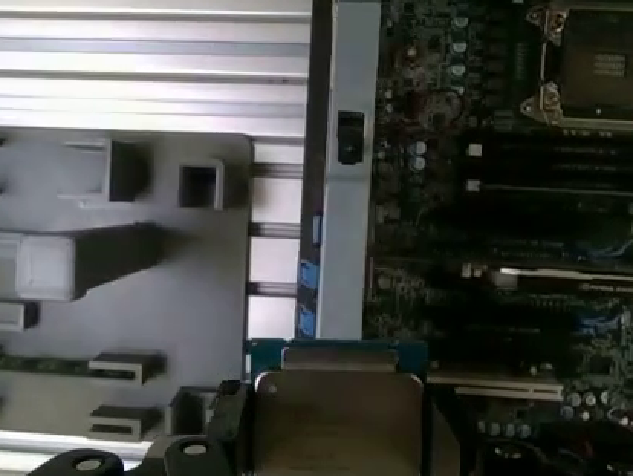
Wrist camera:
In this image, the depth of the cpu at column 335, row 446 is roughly 15.7 centimeters.
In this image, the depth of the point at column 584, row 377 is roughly 38.1 centimeters.
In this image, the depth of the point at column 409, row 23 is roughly 36.9 centimeters.
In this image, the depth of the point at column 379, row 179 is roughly 37.5 centimeters.
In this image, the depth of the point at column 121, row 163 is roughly 37.2 centimeters.
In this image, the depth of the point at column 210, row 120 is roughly 39.6 centimeters.
